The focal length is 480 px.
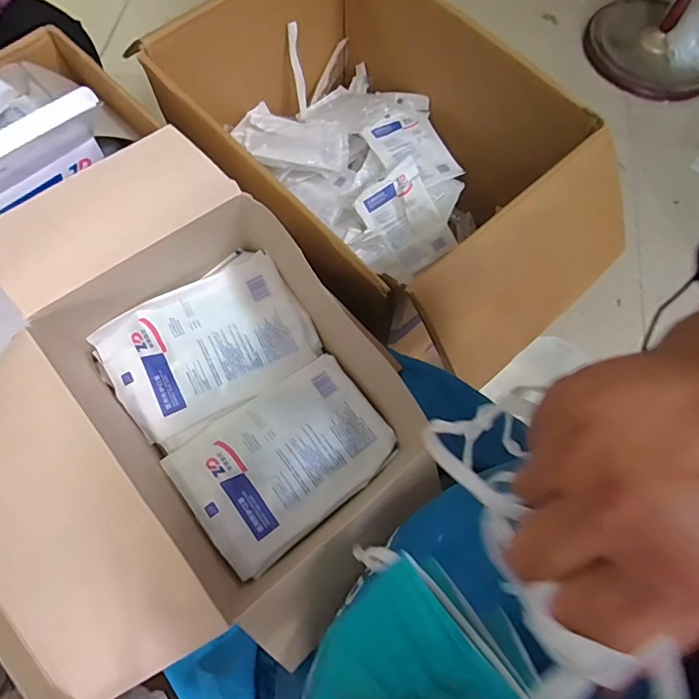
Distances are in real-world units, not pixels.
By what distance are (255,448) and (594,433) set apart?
0.343m

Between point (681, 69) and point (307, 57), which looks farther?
point (681, 69)

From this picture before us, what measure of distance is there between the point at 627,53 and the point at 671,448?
197.6 centimetres

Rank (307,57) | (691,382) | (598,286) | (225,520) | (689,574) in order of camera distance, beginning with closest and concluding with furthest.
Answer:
(689,574), (691,382), (225,520), (307,57), (598,286)

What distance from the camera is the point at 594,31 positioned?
5.338 feet

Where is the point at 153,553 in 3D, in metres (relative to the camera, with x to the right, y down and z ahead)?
(-0.137, 0.143, 0.336)

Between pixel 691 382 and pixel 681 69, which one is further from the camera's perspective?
pixel 681 69

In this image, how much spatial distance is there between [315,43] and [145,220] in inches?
30.07

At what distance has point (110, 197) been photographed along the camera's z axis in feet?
1.238

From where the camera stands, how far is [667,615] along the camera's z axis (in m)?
0.137

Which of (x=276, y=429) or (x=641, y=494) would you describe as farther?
(x=276, y=429)

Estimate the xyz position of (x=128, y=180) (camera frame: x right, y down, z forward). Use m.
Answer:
(-0.174, -0.133, 0.379)

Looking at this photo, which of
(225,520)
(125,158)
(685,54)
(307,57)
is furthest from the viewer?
(685,54)

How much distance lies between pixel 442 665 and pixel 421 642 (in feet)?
0.034

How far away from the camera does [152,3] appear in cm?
178.5

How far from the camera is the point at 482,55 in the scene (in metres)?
0.793

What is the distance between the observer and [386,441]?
472mm

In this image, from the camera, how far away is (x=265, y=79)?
0.949 m

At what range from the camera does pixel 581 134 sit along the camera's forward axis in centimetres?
73.9

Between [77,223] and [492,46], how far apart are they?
0.705 metres

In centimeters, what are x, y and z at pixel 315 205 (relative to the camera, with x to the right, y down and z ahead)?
(-6.4, -27.6, 92.0)

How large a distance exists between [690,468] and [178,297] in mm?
440

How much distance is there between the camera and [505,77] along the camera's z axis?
78.3 centimetres
